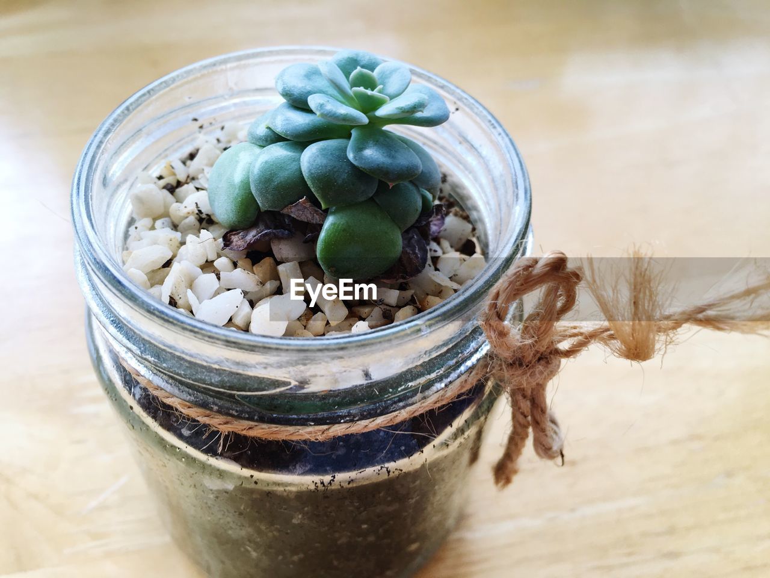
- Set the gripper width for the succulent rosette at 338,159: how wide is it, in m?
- About 0.039 m, judging by the image.
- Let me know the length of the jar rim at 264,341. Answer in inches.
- Around 2.7 in, longest side.
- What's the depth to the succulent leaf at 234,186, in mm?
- Maybe 182 mm.
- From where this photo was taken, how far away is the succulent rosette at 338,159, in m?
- 0.170 m.
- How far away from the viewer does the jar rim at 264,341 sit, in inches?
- I'd say 6.4 in.
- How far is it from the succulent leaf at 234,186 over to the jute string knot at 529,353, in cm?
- Around 5.4 cm.
